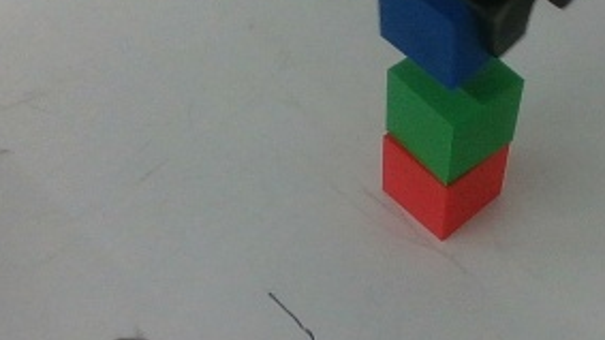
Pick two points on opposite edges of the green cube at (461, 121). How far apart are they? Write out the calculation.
Actual size ≈ 6.7 cm
Edges: (388, 121), (516, 121)
Size in the image = 516 − 388 = 128 px
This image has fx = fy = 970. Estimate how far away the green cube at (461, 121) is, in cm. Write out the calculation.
Distance from the camera = focal length × actual size / size in the image = 970 × 6.7 / 128 = 50.8 cm
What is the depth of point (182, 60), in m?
0.62
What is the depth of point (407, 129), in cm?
50.0
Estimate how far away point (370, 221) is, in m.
0.55
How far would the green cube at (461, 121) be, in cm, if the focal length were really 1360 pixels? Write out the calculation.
Distance from the camera = focal length × actual size / size in the image = 1360 × 6.7 / 128 = 71.2 cm
